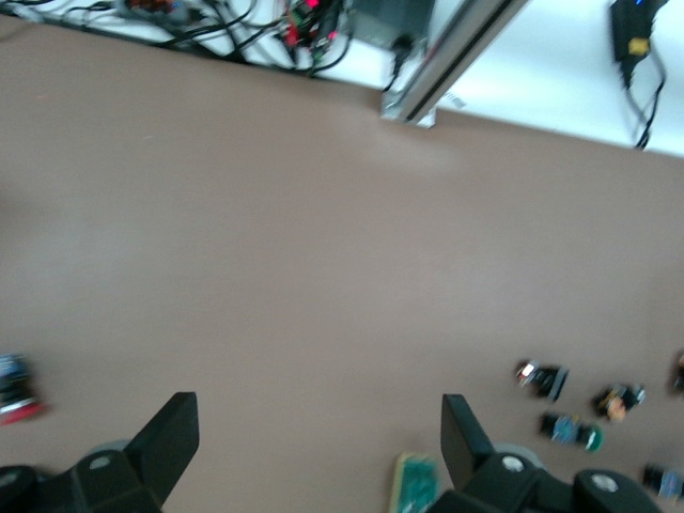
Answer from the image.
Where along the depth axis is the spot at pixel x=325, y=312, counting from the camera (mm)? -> I'd estimate 582 mm.
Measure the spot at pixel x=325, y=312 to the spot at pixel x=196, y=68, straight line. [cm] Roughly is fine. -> Looks like 39 cm.
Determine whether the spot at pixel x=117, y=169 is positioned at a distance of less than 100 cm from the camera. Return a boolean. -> True
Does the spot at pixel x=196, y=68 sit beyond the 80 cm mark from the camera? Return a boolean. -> False
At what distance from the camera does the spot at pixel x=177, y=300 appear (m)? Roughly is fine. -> I'd say 0.54 m.
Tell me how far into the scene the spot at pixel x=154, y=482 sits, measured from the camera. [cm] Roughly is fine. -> It's about 12 cm away.
